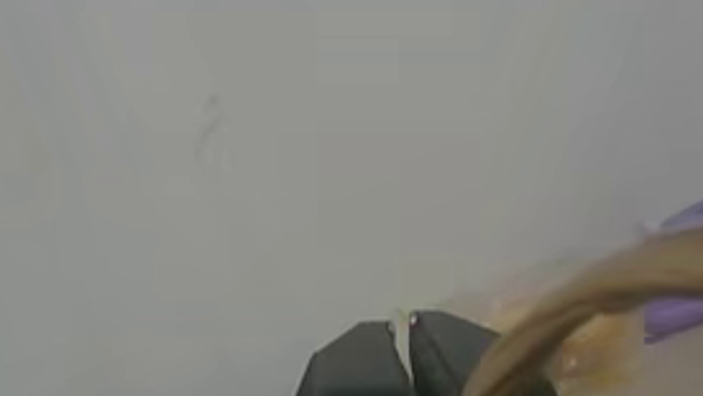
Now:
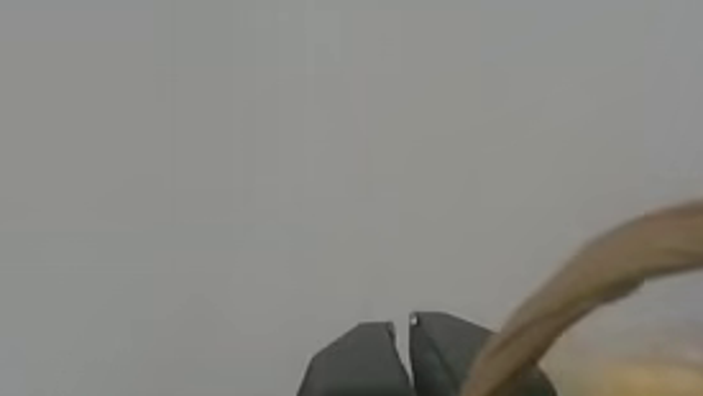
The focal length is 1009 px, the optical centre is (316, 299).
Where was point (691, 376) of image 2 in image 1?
hidden
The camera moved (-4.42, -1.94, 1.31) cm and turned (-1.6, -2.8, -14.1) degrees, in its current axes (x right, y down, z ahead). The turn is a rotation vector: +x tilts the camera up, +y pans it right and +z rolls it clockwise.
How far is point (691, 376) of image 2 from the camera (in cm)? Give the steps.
Match in image 1: hidden, so can't triangulate
Depth ≈ 65.3 cm
